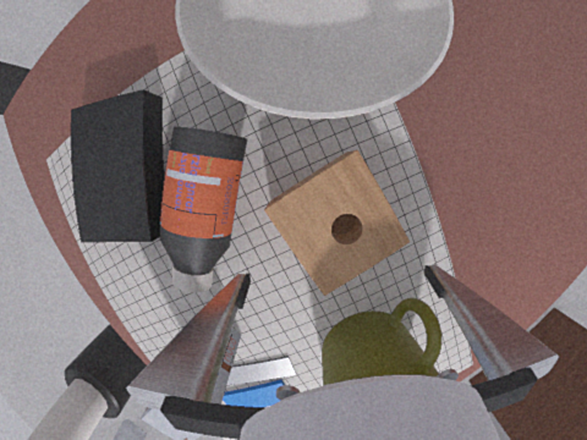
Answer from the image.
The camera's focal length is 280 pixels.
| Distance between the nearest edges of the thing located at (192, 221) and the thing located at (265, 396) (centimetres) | 12.3 |
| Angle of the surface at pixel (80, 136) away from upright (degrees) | 90 |
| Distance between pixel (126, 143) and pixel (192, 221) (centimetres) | 8.0 |
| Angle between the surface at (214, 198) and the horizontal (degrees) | 40 |
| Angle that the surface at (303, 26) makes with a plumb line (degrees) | 90 |
